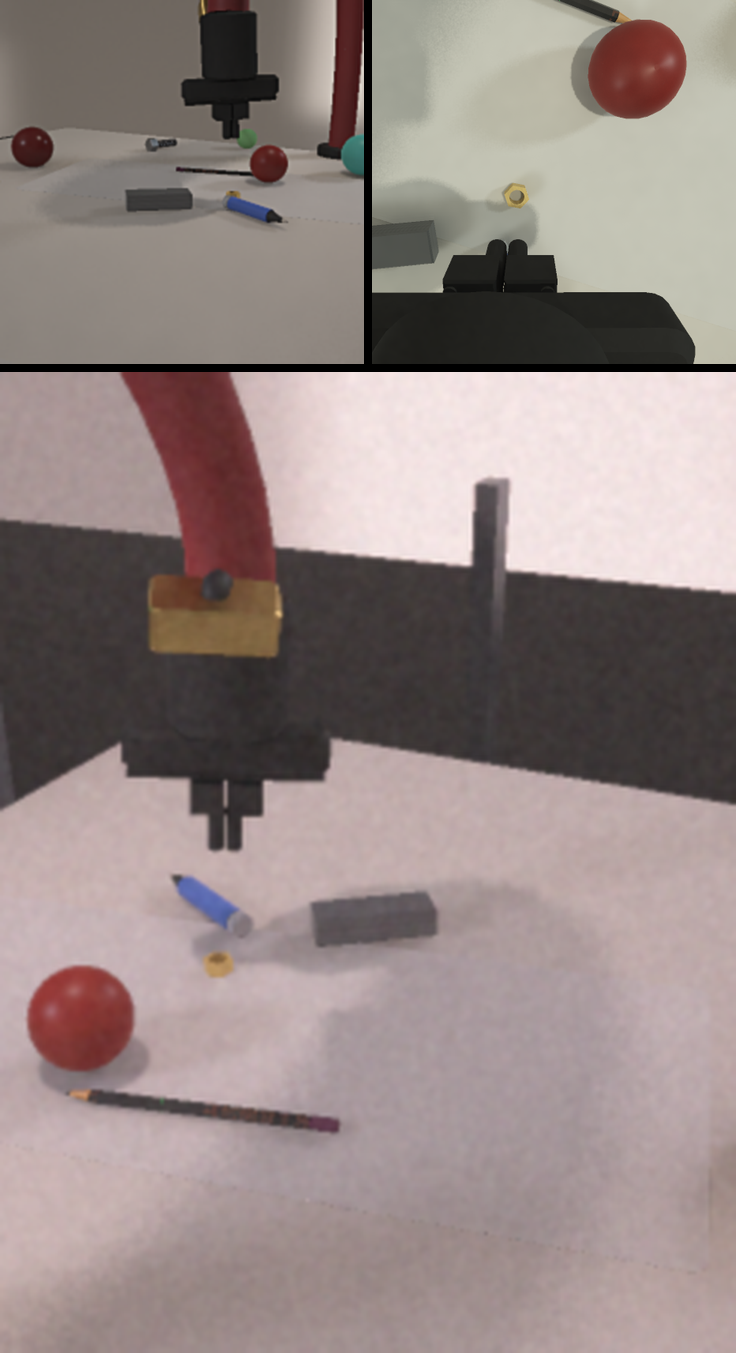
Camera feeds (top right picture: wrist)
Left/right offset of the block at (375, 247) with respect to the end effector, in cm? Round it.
Left: 10 cm
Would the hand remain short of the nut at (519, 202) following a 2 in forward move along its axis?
Yes
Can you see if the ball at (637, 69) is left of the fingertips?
No
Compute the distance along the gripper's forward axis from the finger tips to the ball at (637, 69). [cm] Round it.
4 cm
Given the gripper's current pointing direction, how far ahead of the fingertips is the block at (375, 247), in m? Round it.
0.05 m
